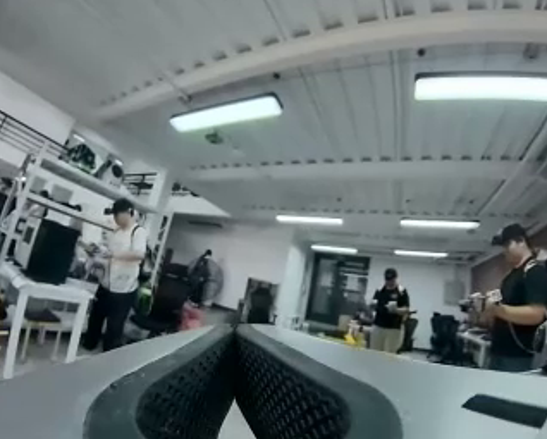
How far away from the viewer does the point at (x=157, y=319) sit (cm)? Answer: 282 centimeters
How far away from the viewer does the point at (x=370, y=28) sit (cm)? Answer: 139 centimeters
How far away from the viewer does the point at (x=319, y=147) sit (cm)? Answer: 308 centimeters
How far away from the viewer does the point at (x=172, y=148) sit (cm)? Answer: 364 centimeters
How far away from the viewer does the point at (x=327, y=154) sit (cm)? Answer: 323 centimeters
